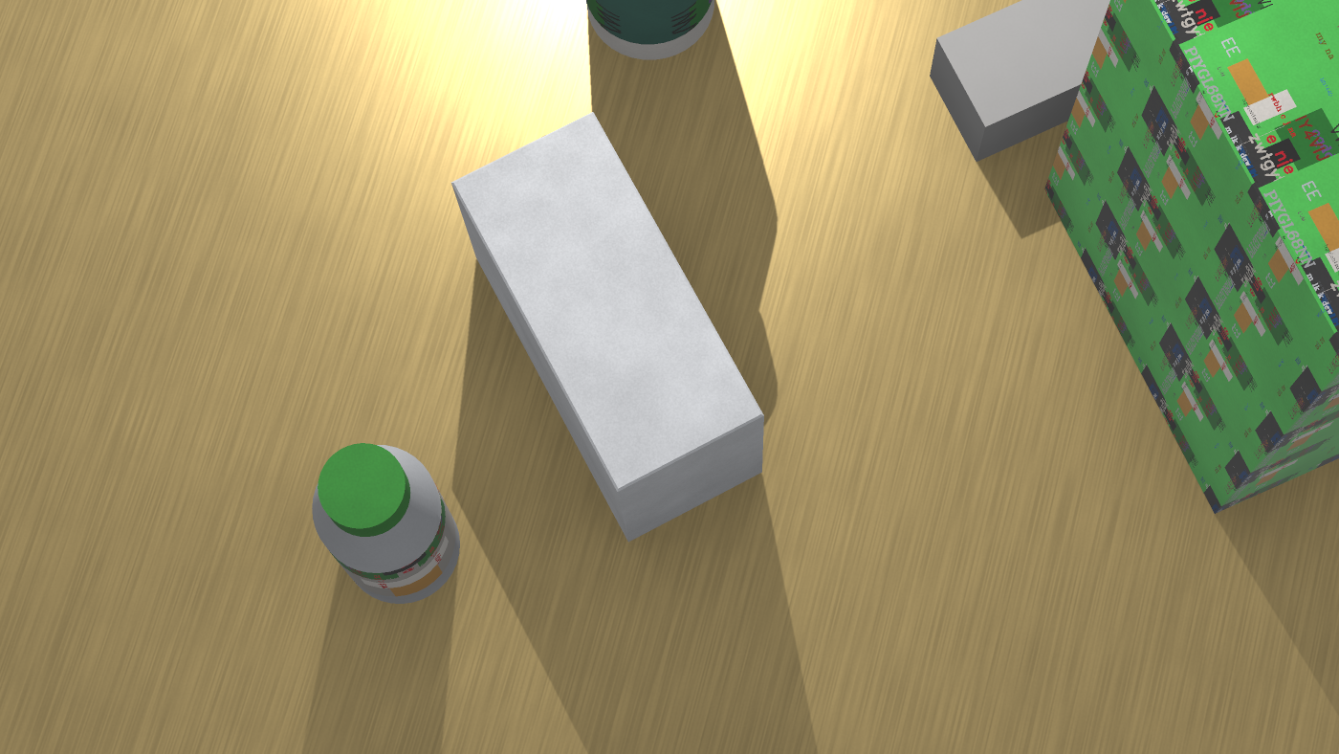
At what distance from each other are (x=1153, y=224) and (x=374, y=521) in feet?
0.943

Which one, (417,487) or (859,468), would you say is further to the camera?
(859,468)

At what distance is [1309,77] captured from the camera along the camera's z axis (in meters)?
0.703

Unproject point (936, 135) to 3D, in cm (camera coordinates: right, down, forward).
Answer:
(10.7, -9.6, 91.9)

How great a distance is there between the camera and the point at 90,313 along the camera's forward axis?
909mm

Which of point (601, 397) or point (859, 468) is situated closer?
point (601, 397)

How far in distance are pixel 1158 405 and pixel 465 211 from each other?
27.5cm

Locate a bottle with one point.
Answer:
[385,522]

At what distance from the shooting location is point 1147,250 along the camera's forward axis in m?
0.818

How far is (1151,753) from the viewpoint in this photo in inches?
33.37

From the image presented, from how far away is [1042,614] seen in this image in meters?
0.863

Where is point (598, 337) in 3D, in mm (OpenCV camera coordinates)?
(-25, -14, 813)

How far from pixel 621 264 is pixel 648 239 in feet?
0.044

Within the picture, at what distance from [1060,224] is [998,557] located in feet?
0.448

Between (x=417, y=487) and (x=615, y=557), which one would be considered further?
(x=615, y=557)

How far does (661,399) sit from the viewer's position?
0.806m

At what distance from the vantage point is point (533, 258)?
82.2 cm

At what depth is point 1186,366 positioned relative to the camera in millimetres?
830
